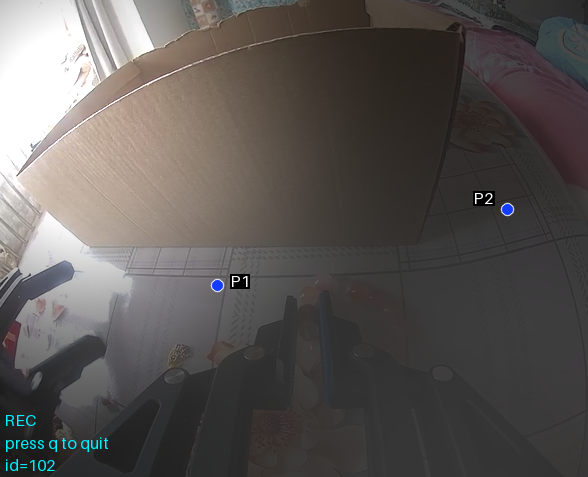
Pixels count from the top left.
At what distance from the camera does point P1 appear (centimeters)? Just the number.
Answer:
15.0
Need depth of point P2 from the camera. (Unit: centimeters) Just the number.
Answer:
11.6
